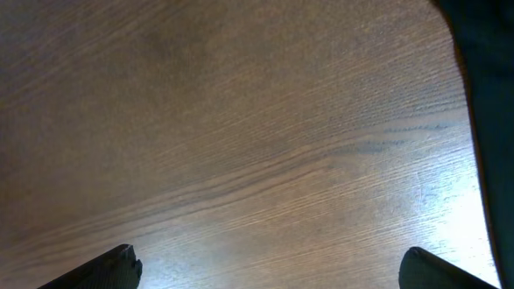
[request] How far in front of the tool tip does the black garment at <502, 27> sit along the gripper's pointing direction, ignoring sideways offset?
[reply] 0.145 m
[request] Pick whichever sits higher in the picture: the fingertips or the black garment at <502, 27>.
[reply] the black garment at <502, 27>
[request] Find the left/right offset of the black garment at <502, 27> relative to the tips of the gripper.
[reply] right 0.161 m
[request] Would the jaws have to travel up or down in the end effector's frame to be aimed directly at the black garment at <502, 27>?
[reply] up
